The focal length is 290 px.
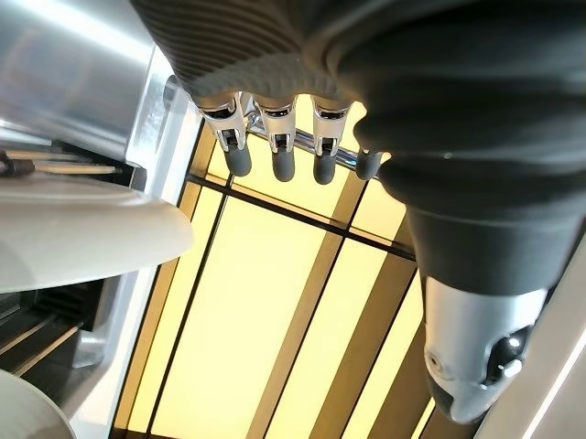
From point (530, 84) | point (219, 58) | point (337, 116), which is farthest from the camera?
point (337, 116)

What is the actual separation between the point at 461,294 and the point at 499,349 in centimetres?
1.8

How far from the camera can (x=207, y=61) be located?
0.263 ft

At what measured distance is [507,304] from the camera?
6.4 centimetres

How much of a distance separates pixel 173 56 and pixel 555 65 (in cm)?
8.7

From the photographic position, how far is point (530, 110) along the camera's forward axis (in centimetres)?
4.6

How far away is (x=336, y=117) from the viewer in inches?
5.41

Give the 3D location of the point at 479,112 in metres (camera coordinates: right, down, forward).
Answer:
(0.031, -0.021, 0.049)

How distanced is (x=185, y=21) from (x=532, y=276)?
3.82 inches

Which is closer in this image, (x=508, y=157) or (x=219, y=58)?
(x=508, y=157)

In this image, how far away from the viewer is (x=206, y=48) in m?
0.07

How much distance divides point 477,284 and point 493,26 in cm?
4.9

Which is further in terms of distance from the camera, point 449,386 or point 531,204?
point 449,386

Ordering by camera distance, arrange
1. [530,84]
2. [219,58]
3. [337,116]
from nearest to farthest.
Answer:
[530,84], [219,58], [337,116]

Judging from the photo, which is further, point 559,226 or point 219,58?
point 219,58

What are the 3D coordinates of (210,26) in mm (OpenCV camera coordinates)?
(-21, -49, 67)

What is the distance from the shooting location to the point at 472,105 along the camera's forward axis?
49mm

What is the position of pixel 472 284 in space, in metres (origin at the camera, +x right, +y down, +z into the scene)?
(0.040, 0.011, 0.066)

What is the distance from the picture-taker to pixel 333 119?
13.9 cm

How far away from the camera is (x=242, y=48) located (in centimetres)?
7.3

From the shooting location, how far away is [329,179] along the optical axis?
0.18m

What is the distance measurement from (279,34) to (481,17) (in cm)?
4.0
